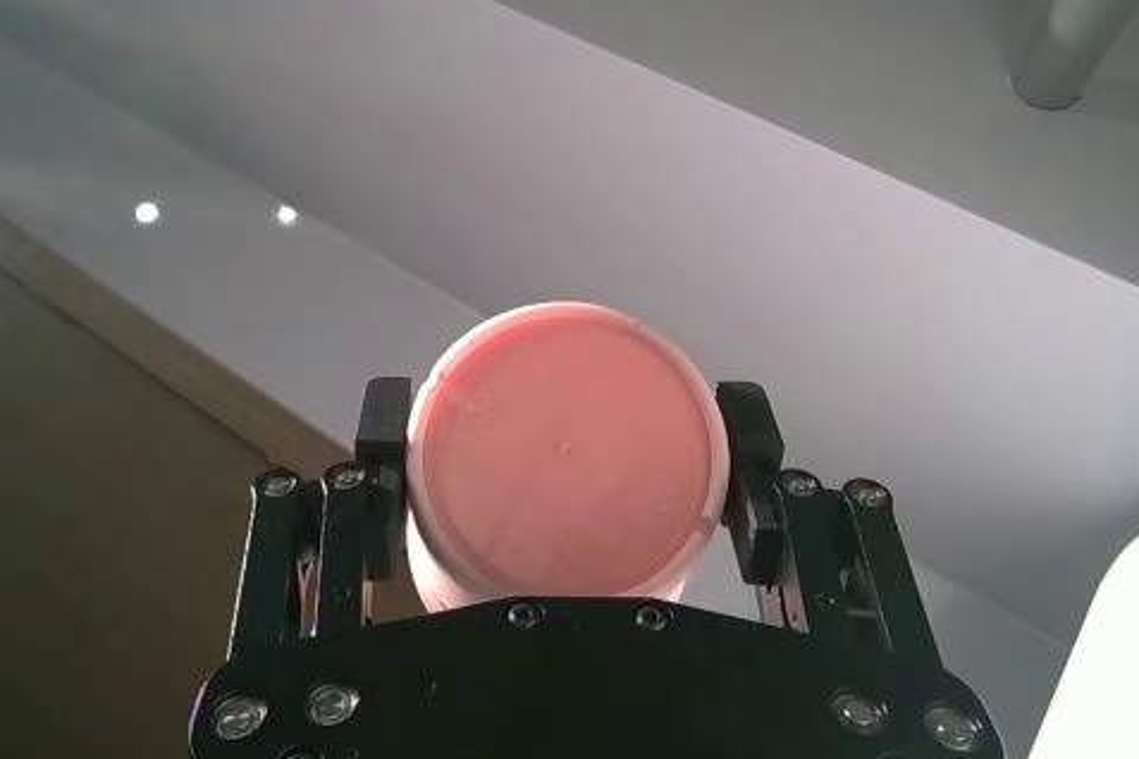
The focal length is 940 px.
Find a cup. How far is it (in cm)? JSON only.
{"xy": [562, 473], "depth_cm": 15.6}
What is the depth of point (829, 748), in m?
0.10
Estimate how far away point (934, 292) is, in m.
0.70
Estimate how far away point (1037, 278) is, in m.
0.63
